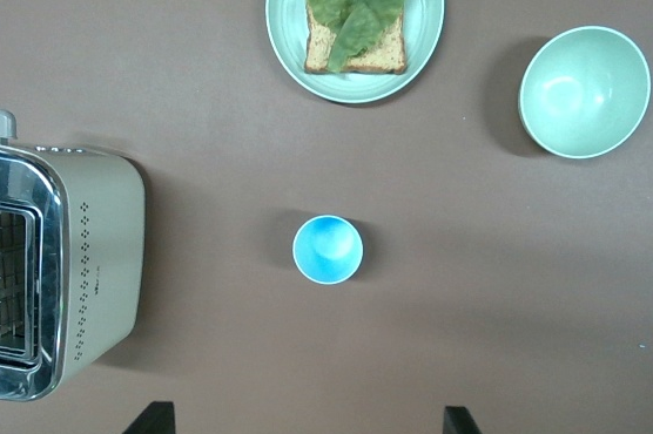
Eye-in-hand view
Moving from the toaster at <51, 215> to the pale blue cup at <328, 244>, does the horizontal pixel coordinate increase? Yes
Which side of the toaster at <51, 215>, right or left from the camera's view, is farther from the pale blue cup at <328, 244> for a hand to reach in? Left
